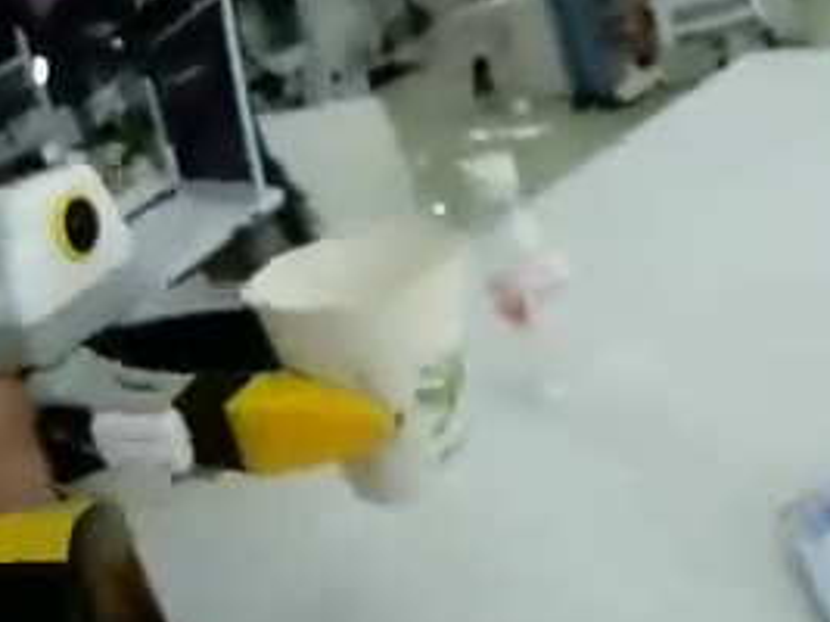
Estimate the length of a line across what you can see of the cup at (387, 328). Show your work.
Physical size: about 8.4 cm
Opposite edges: (335, 241), (459, 450)
Apparent size = sqrt((459 - 335)^2 + (450 - 241)^2) = 243 px
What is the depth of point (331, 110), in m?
2.188
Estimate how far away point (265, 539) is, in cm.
41.5
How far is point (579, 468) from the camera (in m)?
0.390
